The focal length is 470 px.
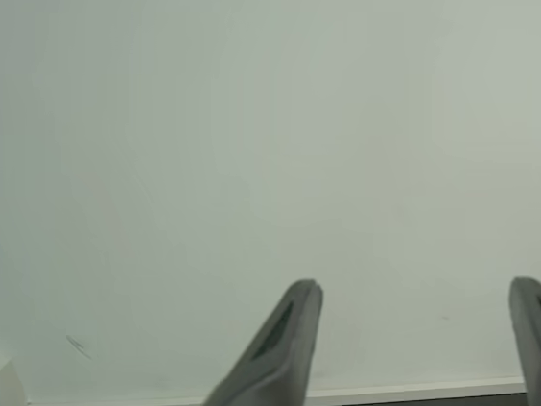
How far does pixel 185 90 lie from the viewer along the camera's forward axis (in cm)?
63.3

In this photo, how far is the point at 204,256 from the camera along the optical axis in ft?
2.30

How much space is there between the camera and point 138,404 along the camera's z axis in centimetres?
79.3

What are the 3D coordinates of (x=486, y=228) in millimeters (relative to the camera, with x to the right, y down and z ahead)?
(308, 34, 629)

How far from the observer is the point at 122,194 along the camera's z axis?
0.69 m

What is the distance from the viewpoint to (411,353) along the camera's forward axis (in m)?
0.71

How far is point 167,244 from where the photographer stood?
701 millimetres

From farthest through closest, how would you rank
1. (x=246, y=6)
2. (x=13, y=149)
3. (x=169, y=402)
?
(x=169, y=402) > (x=13, y=149) > (x=246, y=6)

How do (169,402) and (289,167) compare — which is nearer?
(289,167)

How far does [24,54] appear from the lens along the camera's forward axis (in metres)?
0.65

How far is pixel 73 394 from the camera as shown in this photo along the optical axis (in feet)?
2.64

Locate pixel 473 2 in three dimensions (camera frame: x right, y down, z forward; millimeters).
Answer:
(240, -246, 547)

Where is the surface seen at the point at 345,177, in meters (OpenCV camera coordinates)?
(0.100, -0.036, 0.636)

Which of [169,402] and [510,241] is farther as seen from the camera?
[169,402]

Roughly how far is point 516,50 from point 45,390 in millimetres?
851

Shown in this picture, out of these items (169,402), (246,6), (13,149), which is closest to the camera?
(246,6)

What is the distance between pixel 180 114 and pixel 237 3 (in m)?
0.15

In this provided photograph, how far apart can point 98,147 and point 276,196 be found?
22.5 cm

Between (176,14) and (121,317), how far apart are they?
16.63 inches

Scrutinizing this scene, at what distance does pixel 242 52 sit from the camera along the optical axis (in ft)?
2.00

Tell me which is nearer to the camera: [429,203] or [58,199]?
[429,203]

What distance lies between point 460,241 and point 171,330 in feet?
1.48

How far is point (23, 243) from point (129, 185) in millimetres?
172
